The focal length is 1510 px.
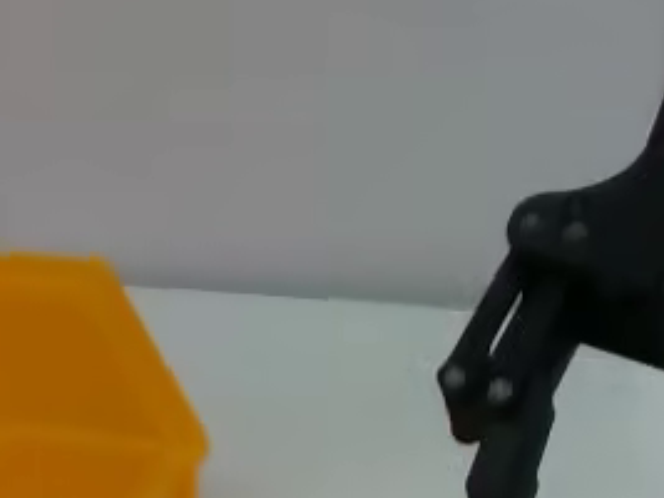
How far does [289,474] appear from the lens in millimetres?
610

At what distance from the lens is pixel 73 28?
0.806 metres

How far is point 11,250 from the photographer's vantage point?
84.9cm

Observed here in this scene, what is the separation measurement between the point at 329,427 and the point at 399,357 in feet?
0.282

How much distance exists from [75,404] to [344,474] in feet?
0.493

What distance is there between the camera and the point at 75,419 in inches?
19.61

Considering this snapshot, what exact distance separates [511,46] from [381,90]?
6.9 cm

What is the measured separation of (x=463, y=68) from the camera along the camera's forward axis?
779 millimetres

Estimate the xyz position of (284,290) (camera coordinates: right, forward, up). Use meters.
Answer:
(-0.026, 0.829, -0.022)

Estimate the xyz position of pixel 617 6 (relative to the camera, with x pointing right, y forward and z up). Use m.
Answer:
(0.140, 0.758, 0.118)

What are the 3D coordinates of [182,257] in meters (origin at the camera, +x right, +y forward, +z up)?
(-0.082, 0.833, -0.005)

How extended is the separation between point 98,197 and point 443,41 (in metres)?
0.207

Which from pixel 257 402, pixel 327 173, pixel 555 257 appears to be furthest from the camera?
pixel 327 173

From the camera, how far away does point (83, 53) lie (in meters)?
0.809

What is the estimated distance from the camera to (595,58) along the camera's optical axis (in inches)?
30.19

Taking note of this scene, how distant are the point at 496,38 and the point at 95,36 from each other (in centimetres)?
20.9

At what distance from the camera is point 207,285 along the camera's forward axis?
32.88 inches

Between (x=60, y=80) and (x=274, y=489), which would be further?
(x=60, y=80)

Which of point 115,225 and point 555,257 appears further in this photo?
point 115,225

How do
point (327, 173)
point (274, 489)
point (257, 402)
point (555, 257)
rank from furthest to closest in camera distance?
point (327, 173), point (257, 402), point (274, 489), point (555, 257)

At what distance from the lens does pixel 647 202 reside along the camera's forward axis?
0.344 m

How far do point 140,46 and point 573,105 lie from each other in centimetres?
22.6
